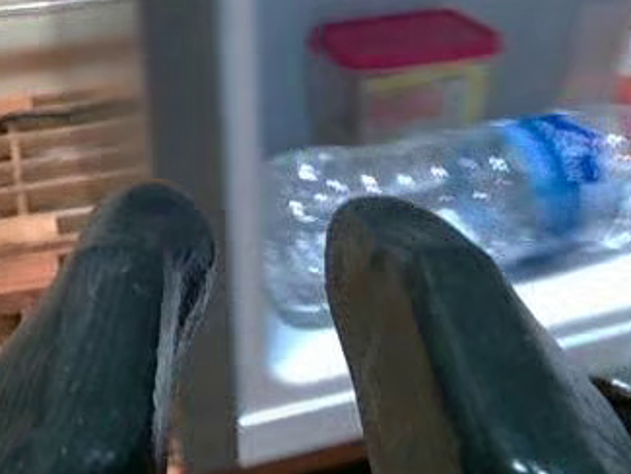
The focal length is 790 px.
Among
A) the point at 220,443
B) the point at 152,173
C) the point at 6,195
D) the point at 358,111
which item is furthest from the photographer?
the point at 6,195

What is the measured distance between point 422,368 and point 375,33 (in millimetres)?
373

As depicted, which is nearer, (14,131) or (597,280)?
(597,280)

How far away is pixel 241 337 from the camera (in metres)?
0.273

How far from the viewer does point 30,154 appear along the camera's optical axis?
1.830ft

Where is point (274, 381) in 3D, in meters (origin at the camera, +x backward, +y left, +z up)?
(-0.294, 0.016, -0.052)

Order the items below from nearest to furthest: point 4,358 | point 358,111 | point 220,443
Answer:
point 4,358 < point 220,443 < point 358,111

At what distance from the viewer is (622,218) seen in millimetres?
352

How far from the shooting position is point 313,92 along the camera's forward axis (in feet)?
1.425

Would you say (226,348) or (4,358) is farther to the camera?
(226,348)

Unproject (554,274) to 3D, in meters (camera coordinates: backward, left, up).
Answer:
(-0.353, -0.099, -0.015)

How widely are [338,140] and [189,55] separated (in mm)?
222

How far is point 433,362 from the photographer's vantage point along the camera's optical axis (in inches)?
2.70

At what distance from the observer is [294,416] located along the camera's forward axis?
297 millimetres

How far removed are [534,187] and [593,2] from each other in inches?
9.24

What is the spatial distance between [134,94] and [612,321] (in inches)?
8.66

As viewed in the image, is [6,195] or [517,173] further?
[6,195]

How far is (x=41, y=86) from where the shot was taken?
24.60 inches

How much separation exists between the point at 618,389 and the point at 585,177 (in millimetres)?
90

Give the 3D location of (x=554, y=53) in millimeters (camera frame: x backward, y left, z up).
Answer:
(-507, -147, 115)

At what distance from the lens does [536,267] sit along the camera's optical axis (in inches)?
13.67

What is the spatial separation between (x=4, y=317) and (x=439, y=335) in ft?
1.263

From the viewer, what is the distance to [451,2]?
46.3 cm
